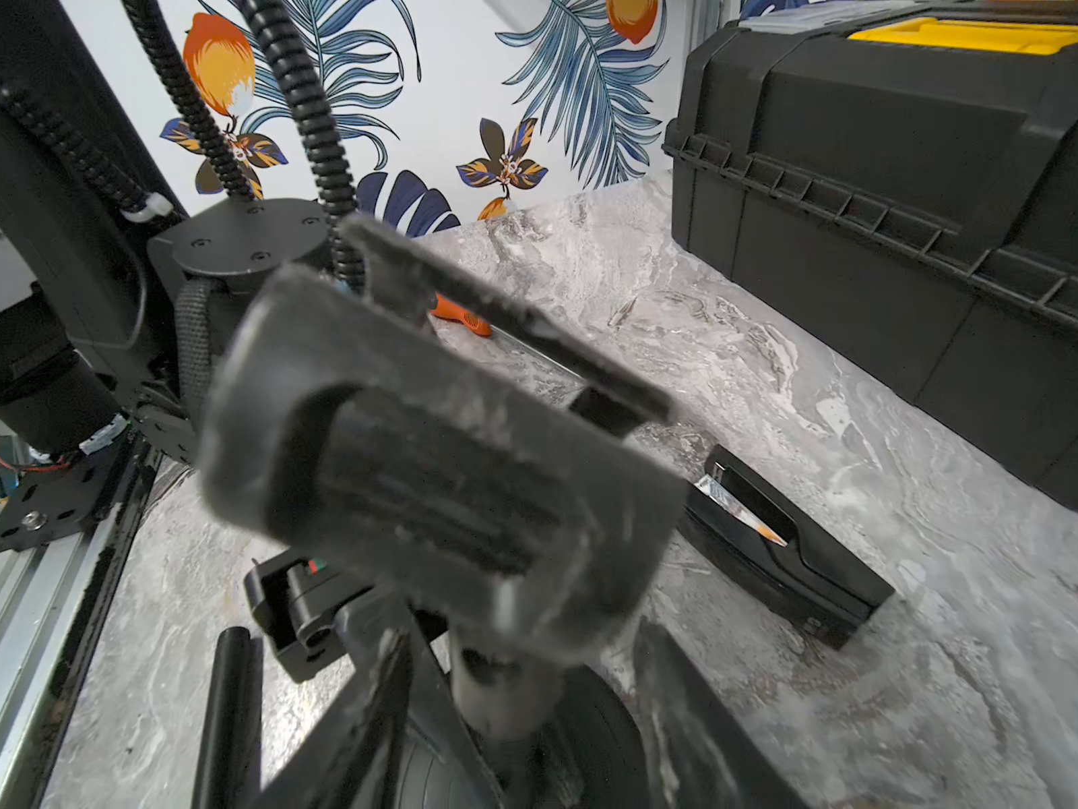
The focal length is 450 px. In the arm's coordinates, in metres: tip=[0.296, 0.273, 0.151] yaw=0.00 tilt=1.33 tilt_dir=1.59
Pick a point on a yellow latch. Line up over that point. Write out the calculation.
Yellow latch: at (1011, 38)
Going straight down, the gripper lands at: (555, 807)
Error right in the image ≈ 0.281 m
Error up in the image ≈ 0.284 m
Image right, in the arm's axes = (cos(yaw), sin(yaw)) = (cos(0.00), sin(0.00)) = (1.000, 0.000)
Image up, in the arm's axes = (-sin(yaw), cos(yaw)) = (0.000, 1.000)
Move = error right * image right + error up * image up = 0.281 * (1.000, 0.000) + 0.284 * (0.000, 1.000) = (0.281, 0.284) m
Target = tip + move = (0.296, 0.273) + (0.281, 0.284) = (0.577, 0.557) m
Length of the move = sqrt(0.281^2 + 0.284^2) = 0.400 m
Lined up already (within 0.02 m)? 0.400 >= 0.02, so no
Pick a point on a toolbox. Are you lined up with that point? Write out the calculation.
Toolbox: at (934, 164)
Going straight down, the gripper lands at: (555, 807)
Error right in the image ≈ 0.230 m
Error up in the image ≈ 0.236 m
Image right, in the arm's axes = (cos(yaw), sin(yaw)) = (cos(0.00), sin(0.00)) = (1.000, 0.000)
Image up, in the arm's axes = (-sin(yaw), cos(yaw)) = (0.000, 1.000)
Move = error right * image right + error up * image up = 0.230 * (1.000, 0.000) + 0.236 * (0.000, 1.000) = (0.230, 0.236) m
Target = tip + move = (0.296, 0.273) + (0.230, 0.236) = (0.526, 0.509) m
Length of the move = sqrt(0.230^2 + 0.236^2) = 0.330 m
Lined up (within 0.02 m)? 0.330 >= 0.02, so no
